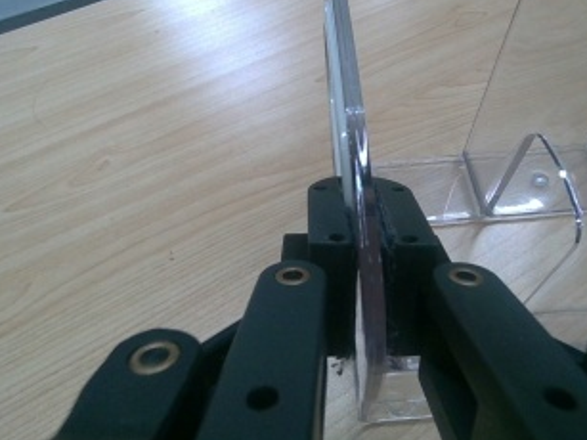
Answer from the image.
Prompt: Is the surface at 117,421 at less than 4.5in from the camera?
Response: Yes.

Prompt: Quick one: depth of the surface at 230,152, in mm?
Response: 272mm or so.

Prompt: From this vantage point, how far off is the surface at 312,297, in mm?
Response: The surface at 312,297 sits about 71mm away.

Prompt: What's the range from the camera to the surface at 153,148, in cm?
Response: Depth: 28.2cm.

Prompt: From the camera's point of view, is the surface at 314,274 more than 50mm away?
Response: Yes.

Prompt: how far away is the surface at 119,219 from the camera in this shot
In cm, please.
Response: Approximately 25.4cm.

